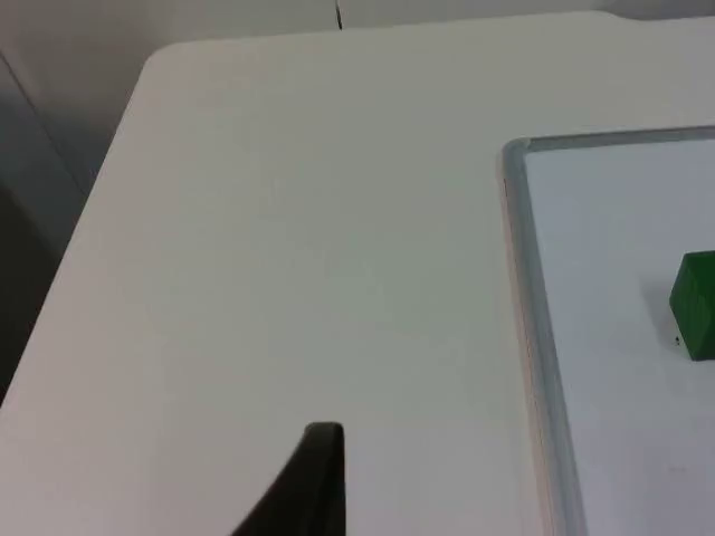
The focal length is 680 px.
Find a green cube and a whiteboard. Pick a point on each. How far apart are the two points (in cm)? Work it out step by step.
Green cube: pixel (695, 304), depth: about 41.1 cm
Whiteboard: pixel (626, 370), depth: about 43.0 cm
Offset in the image plane: about 5.4 cm
Depth offset = 43.0 - 41.1 = 1.9 cm
Straight-line distance = sqrt(offset in the image plane^2 + depth offset^2) = sqrt(5.4^2 + 1.9^2) = 5.7 cm
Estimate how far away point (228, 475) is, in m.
0.410
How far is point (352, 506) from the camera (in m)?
0.390
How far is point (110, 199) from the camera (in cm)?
58.5
